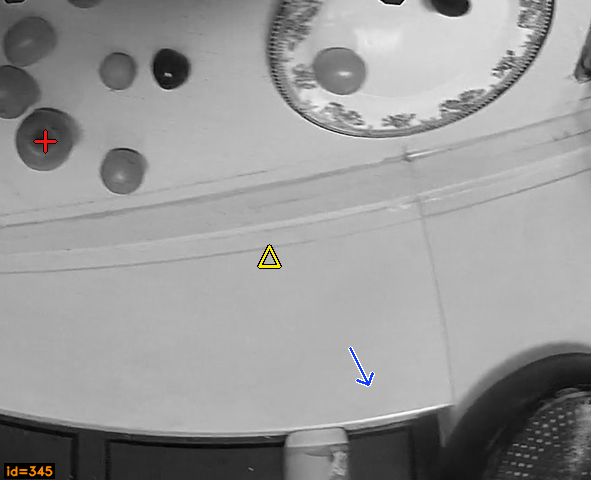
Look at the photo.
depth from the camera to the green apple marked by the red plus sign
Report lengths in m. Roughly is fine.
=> 0.30
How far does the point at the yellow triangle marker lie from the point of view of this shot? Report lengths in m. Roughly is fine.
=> 0.46
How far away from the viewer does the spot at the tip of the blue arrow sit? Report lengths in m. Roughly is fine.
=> 0.40
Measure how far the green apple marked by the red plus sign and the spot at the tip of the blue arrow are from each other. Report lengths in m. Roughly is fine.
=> 0.34
